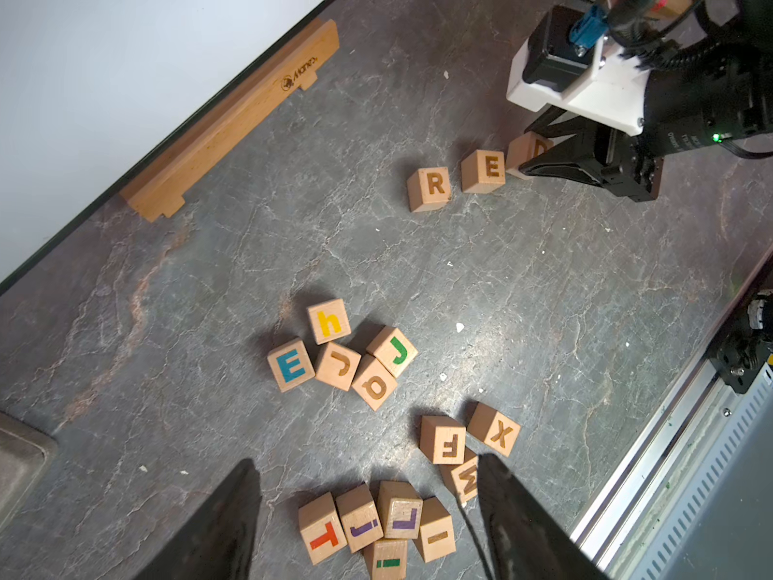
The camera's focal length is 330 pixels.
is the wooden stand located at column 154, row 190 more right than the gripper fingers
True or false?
False.
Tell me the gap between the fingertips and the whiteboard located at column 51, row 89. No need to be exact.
0.22 m.
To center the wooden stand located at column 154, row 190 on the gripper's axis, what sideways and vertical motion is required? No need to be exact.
Left by 0.14 m, up by 0.05 m.
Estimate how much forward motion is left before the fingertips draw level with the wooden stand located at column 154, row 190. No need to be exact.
0.15 m.
